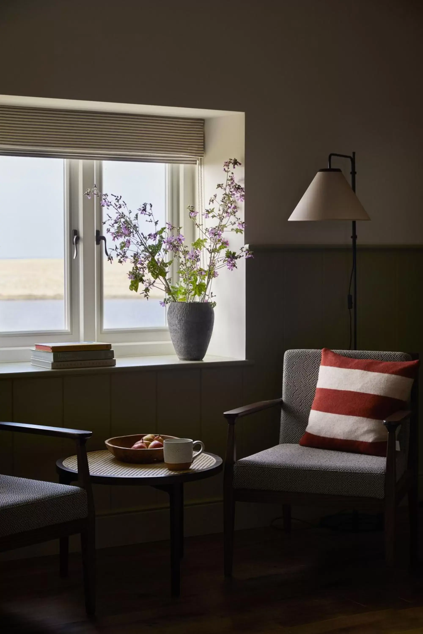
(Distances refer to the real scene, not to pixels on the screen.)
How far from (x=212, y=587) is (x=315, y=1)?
259cm

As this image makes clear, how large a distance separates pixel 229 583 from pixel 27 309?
59.6 inches

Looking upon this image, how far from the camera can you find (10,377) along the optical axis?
300 centimetres

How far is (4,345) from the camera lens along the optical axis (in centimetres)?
338

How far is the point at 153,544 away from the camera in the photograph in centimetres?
322

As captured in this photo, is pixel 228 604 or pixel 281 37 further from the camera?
pixel 281 37

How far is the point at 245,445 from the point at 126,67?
1.73 metres

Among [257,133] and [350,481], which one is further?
[257,133]

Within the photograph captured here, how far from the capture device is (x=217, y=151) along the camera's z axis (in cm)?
355

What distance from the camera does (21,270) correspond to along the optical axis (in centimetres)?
342

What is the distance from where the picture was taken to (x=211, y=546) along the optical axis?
3201mm

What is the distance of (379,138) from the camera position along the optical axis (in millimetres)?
3637

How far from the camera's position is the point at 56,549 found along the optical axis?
311 centimetres

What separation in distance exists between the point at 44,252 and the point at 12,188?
32 cm

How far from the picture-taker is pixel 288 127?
3.46 m

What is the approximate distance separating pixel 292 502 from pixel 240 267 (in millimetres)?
1153

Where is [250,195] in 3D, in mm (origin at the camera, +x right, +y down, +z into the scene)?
(176, -545, 3400)

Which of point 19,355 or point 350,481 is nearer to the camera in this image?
point 350,481

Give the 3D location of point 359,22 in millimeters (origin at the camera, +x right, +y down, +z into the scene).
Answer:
(698, -1393, 3576)

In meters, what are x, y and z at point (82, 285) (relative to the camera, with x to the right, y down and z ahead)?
(-0.60, -0.15, 3.50)

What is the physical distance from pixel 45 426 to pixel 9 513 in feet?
2.26
